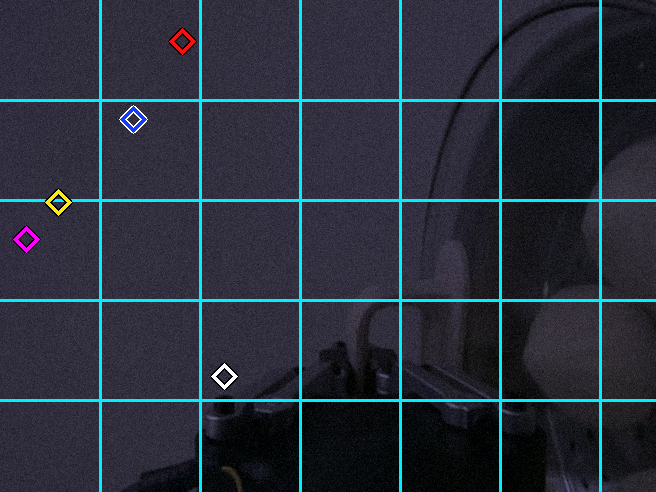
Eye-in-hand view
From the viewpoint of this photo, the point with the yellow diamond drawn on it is 0.50 meters away.
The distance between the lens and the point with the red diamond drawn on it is 0.48 meters.
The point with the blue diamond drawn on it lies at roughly 0.49 meters from the camera.
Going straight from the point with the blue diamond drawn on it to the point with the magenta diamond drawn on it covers 0.18 meters.
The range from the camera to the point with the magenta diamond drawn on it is 0.50 meters.
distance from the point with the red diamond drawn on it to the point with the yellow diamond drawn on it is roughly 0.23 meters
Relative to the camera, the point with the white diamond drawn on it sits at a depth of 0.51 meters.
